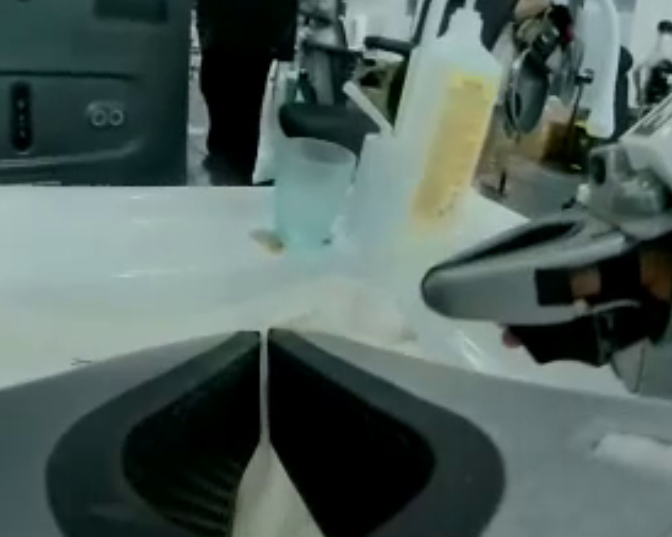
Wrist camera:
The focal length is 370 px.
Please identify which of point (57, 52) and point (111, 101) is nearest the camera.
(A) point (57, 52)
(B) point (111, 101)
(A)
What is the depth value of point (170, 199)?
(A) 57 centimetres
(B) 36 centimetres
(B)
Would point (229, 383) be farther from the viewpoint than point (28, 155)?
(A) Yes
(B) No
(B)
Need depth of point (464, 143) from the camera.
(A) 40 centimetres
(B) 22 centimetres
(A)
